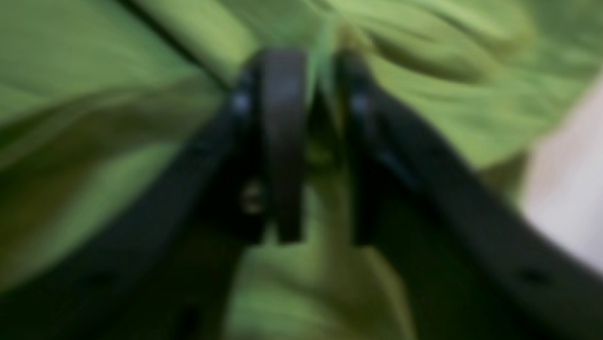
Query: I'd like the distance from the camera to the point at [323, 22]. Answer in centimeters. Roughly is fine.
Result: 13 cm
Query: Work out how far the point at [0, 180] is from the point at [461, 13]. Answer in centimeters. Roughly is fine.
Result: 15 cm
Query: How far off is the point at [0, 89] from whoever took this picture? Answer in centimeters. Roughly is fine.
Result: 14 cm
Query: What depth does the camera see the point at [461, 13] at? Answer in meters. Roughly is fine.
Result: 0.15 m
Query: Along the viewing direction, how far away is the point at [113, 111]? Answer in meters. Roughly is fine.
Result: 0.13 m
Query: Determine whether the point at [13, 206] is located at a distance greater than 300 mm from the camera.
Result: No
